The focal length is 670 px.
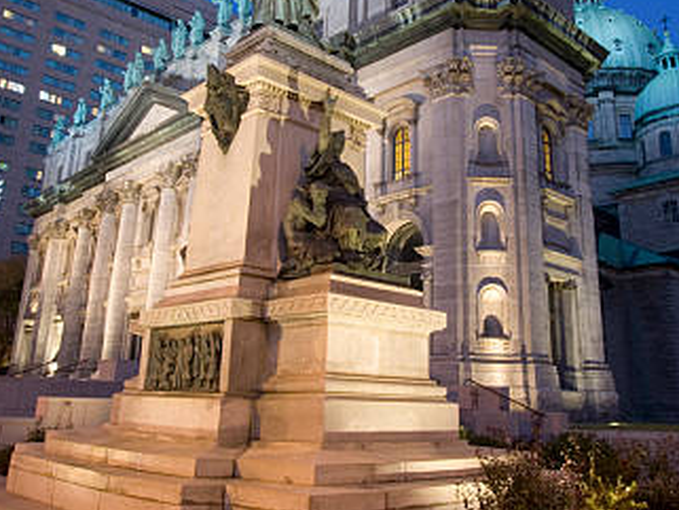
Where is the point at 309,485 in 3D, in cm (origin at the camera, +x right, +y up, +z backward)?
(-31, -245, -742)

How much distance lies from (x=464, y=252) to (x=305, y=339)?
2100 cm

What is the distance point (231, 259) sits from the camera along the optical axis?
34.3ft

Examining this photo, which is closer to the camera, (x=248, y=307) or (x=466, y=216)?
(x=248, y=307)

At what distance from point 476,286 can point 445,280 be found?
1.40m

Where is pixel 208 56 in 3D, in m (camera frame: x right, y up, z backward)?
(-9.61, 14.68, -48.93)

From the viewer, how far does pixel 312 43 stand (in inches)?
475

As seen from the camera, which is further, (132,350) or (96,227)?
(96,227)

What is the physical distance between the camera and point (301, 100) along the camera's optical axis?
37.7 feet

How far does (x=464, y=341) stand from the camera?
2786 centimetres

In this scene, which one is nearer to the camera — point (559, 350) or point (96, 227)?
point (559, 350)

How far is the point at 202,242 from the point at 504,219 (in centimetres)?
2123

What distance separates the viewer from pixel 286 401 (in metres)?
8.93

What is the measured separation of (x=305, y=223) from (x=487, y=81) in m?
23.9

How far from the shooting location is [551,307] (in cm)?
3263

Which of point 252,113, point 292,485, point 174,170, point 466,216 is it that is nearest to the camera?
point 292,485

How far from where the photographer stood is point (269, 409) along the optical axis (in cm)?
908

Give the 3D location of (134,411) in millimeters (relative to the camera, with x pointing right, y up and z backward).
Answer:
(-3134, -2374, -10653)

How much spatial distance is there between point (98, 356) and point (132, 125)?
17271 mm

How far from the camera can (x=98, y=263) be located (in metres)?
50.1

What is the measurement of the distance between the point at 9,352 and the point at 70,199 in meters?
19.8

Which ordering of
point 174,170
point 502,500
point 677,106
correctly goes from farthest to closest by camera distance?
point 677,106
point 174,170
point 502,500

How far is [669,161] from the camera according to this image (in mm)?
52608
